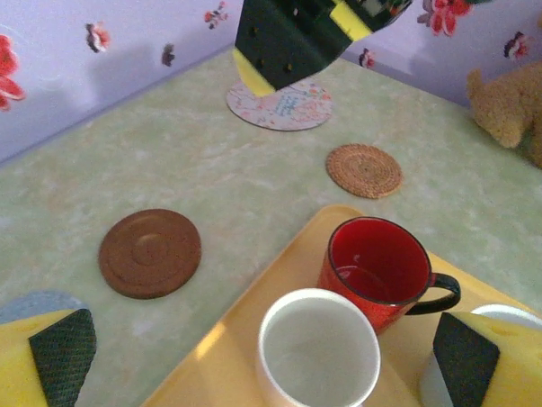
From the wrist camera's view, if the gripper slides left, is it moving away from or toward the red cup at 376,264?
A. toward
B. away from
B. away from
Want the grey coaster at 38,302 closer to the image centre? Push it from which side, right or left?
A. left
B. right
A. left
